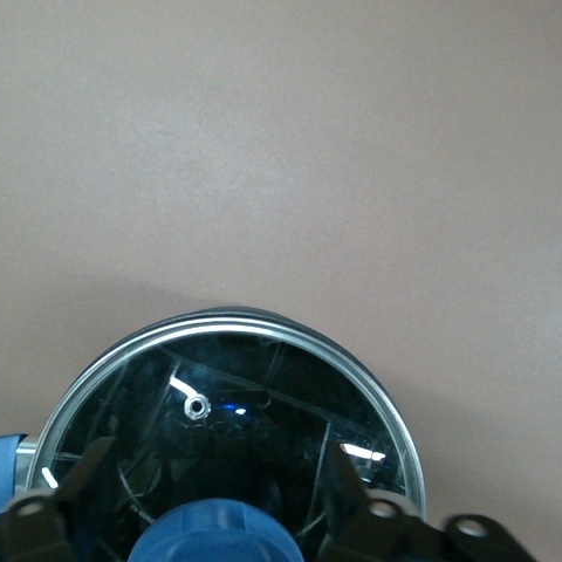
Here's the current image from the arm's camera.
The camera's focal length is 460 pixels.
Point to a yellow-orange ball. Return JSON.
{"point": null}

